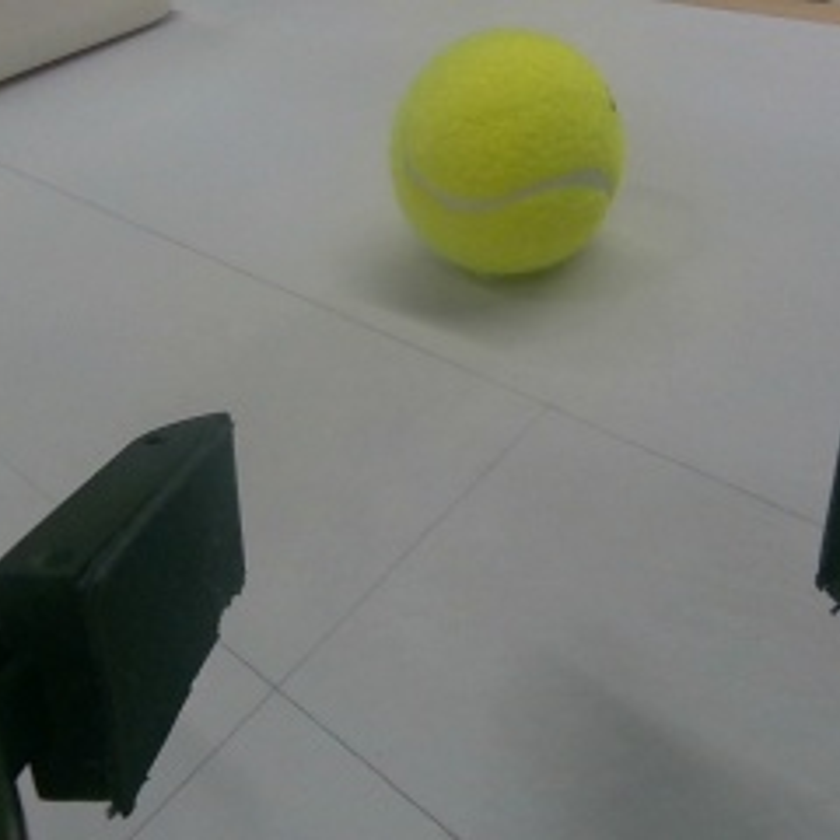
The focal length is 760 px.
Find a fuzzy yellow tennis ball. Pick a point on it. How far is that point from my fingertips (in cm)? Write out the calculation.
Where the fingertips would meet: at (520, 463), depth ≈ 11.2 cm
Fuzzy yellow tennis ball: at (505, 145), depth ≈ 18.9 cm
Forward = object depth - fingertip depth = 18.9 - 11.2 = 7.7 cm
Right of the fingertips ≈ 0.2 cm
Down from the fingertips ≈ -7.5 cm
Straight-line distance = √(forward² + right² + down²) = √(7.7² + 0.2² + (-7.5)²) = 10.8 cm
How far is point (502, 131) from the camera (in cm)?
18.8
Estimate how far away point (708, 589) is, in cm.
15.0
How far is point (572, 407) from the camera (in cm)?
19.1
